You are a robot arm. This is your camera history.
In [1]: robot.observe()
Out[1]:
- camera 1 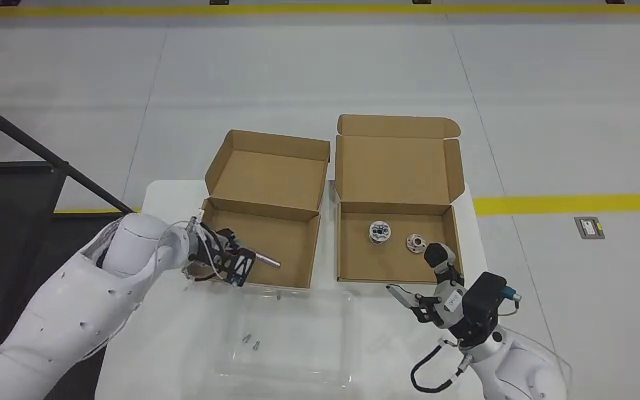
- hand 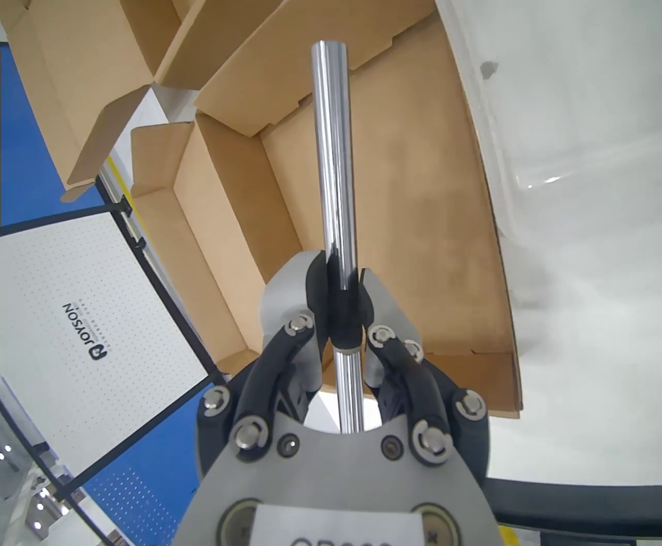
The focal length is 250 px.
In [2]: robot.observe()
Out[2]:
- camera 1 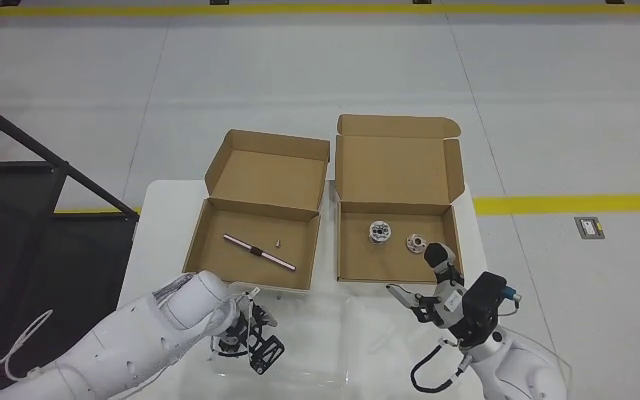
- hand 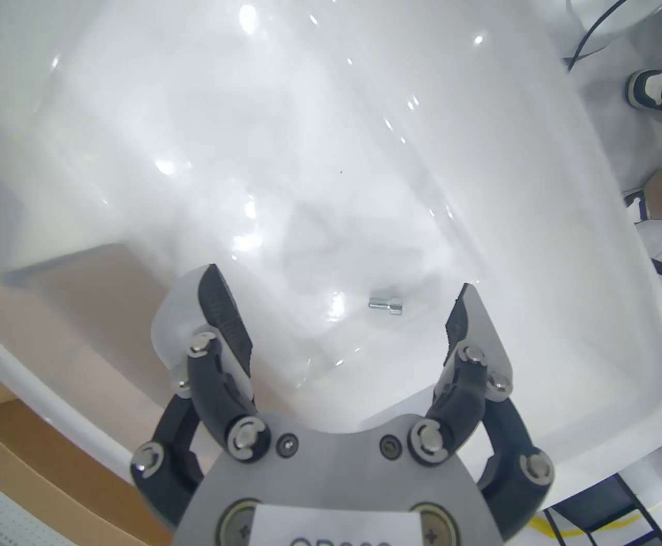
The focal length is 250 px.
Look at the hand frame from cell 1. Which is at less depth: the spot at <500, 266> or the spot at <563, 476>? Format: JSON {"result": "spot at <500, 266>"}
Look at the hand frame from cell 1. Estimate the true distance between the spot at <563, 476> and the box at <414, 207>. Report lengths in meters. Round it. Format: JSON {"result_m": 0.35}
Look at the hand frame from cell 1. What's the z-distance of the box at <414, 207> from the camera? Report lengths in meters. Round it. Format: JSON {"result_m": 0.23}
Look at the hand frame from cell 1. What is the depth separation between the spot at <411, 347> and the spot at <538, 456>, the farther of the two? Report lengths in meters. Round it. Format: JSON {"result_m": 0.16}
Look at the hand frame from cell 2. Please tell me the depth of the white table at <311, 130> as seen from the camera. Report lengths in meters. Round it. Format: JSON {"result_m": 0.13}
